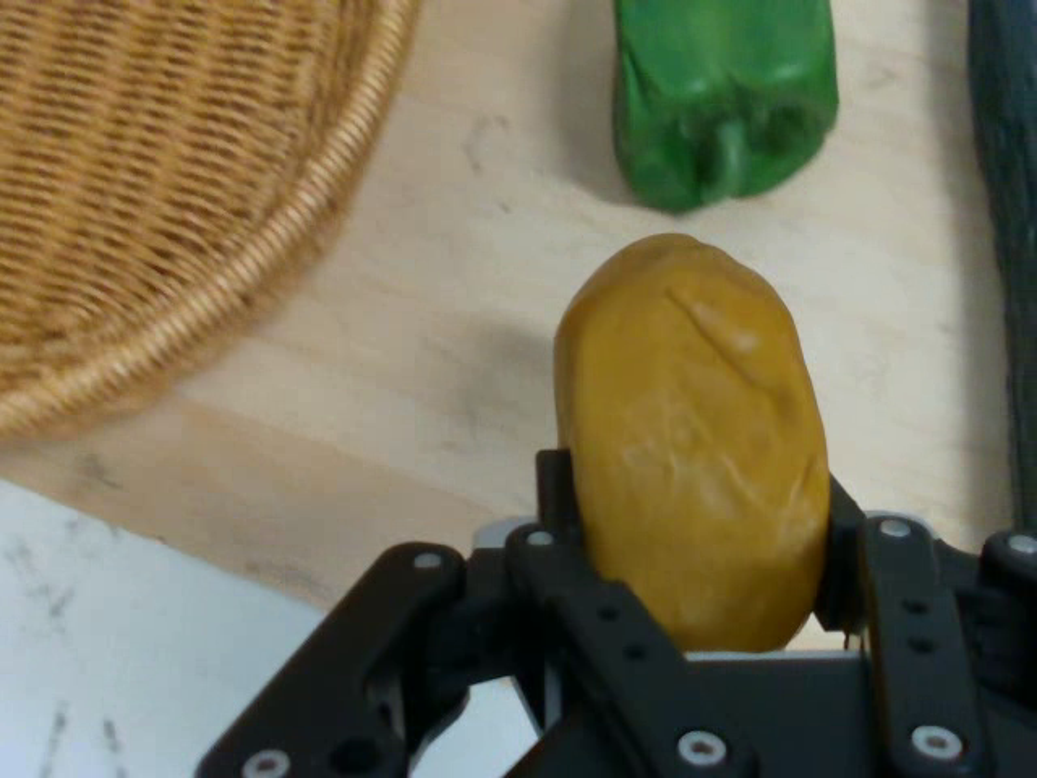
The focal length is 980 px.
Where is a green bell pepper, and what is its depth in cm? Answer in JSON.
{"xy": [725, 104], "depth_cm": 27.7}
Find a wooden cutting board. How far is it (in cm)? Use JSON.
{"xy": [379, 417], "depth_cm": 29.7}
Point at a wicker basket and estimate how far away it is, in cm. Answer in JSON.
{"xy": [185, 138], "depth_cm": 32.3}
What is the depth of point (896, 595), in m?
0.122
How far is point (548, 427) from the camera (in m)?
0.294
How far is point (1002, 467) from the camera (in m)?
0.286
